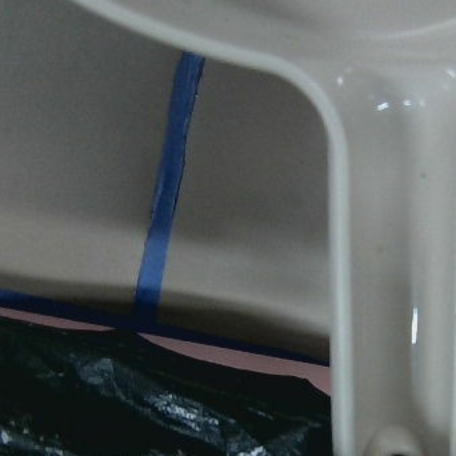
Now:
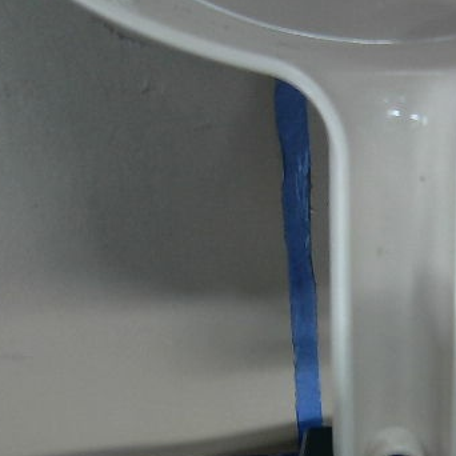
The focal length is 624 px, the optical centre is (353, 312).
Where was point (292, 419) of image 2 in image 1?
[132, 282]
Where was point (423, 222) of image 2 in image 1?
moved
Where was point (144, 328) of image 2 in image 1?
[21, 156]
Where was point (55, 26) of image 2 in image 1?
out of view
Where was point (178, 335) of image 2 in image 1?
[49, 172]
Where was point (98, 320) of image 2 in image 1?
out of view
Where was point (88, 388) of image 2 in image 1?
out of view
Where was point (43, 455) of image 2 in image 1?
out of view
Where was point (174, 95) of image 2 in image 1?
out of view
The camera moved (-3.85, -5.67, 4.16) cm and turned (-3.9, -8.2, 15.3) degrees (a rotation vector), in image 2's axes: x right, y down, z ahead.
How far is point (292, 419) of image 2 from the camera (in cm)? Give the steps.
Same point in image 1: (132, 282)
Lens distortion: small
With the camera's turn undone = (132, 282) rotated by (3.9, 8.2, -15.3) degrees = (221, 287)
Parallax in y = 287 - 419 = -132 px
Pixels from centre = 287 - 312 = -25 px
Depth = (focal length * move down - pixels from centre * move ahead) / parallax = (624 * (-5.67) - (-25) * 4.16) / (-132) = (-3538.08 - (-104)) / (-132) = -3434.08 / (-132) = 26.0 cm
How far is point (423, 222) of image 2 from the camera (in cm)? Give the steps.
Same point in image 1: it moved, so can't triangulate
Depth by eye: about 13.6 cm
